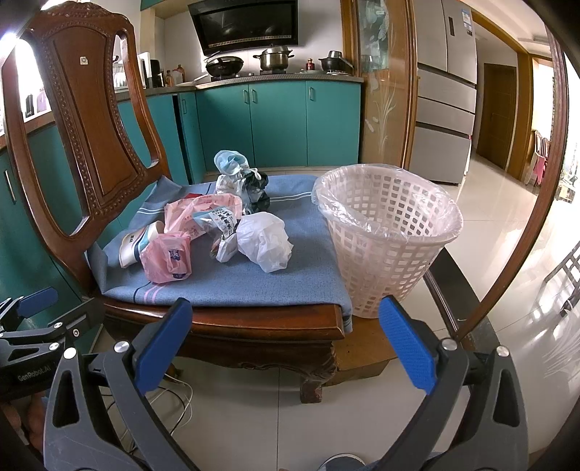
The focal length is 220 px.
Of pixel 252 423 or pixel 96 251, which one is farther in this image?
pixel 252 423

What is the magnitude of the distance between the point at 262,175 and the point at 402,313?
34.2cm

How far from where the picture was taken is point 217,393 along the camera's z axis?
48.4 cm

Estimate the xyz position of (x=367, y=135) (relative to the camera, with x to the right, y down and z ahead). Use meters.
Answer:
(0.595, -0.736, 1.463)

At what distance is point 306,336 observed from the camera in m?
0.225

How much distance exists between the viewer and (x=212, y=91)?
4.438 ft

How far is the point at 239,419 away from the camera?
1.398 ft

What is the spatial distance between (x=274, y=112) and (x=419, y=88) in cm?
112.6

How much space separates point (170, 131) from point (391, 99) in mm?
1298

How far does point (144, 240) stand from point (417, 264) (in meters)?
0.436

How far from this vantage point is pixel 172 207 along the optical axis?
34.4 cm

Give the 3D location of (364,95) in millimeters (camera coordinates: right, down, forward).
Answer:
(586, -1057, 1377)

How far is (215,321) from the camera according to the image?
23.4cm

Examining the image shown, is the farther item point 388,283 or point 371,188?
point 371,188

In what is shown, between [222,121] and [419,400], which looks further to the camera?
[222,121]

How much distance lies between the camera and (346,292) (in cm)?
27.1

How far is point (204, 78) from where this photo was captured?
142.9 cm
